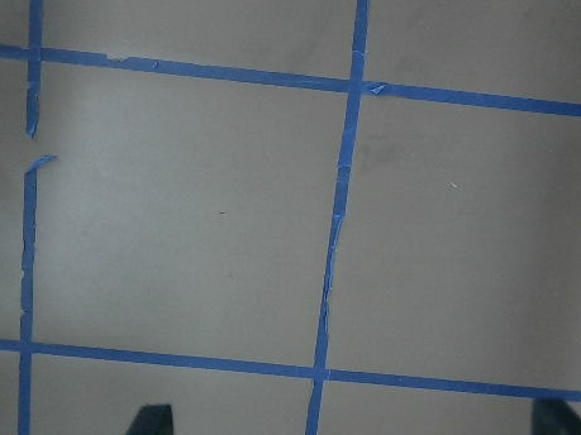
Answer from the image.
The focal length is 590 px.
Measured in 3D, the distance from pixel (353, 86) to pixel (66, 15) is 8.7 inches.
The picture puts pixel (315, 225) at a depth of 18.4 inches.
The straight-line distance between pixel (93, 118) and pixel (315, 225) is 7.5 inches.
